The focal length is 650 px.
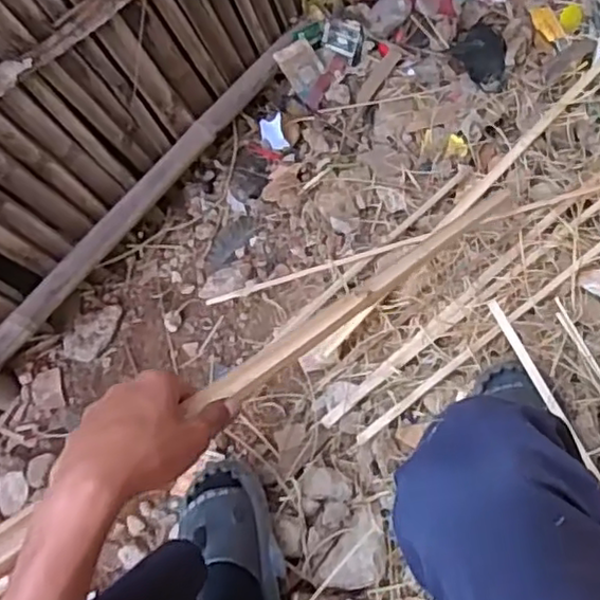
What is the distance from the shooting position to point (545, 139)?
107.9 centimetres

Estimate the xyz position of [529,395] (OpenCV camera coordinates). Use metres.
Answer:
(0.332, 0.136, 0.911)

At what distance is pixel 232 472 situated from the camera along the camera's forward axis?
39.93 inches

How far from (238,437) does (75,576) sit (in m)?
0.70

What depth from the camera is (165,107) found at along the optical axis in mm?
1204

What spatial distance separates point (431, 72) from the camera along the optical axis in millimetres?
1230

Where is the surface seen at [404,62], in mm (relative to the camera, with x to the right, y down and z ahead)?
(213, -479, 1260)

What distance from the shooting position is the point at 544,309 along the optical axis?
984mm

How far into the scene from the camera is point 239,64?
130.8cm

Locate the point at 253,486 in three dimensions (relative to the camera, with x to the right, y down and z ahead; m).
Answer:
(-0.051, 0.256, 1.004)

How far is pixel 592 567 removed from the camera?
1.357ft

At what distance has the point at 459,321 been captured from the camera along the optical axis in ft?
3.33

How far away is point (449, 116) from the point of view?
3.840ft
